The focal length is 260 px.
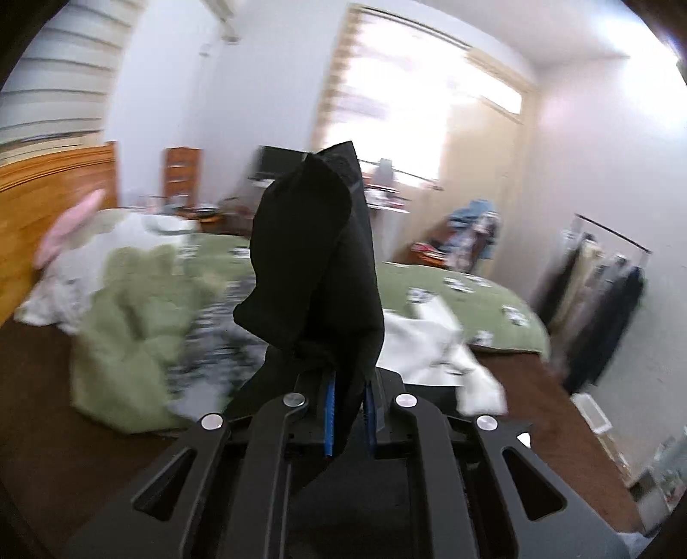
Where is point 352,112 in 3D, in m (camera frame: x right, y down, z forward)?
(0.058, -1.308, 1.690)

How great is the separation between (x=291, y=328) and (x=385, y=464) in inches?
18.09

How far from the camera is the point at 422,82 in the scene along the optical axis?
1.599 meters

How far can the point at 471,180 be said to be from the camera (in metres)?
2.003

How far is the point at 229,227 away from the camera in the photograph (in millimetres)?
1826

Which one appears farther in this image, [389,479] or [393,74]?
[393,74]

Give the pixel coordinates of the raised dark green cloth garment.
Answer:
(315, 257)

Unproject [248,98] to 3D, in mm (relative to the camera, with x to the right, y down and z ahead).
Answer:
(-733, -1419, 1539)

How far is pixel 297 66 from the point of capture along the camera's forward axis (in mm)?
1460

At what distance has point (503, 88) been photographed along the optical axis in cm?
162.0

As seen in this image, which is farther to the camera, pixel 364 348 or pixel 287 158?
pixel 287 158

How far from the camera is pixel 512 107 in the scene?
5.607ft

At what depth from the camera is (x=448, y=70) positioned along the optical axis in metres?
1.553

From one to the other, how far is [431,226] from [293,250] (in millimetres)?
2265

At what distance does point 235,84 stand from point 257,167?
2.462ft

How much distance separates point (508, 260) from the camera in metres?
2.175

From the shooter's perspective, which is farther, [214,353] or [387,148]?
[387,148]

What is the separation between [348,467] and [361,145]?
6.547ft
